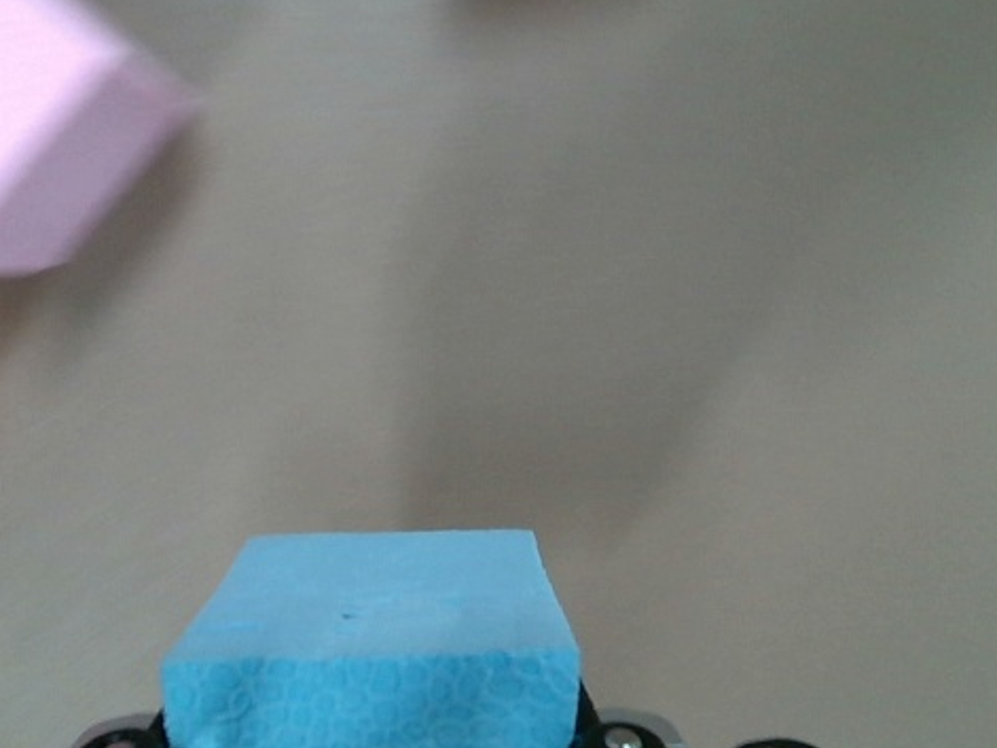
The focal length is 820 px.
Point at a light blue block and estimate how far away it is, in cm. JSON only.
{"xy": [373, 689], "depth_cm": 10.8}
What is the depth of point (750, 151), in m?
0.23
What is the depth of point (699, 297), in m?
0.23
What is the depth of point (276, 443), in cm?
23.5
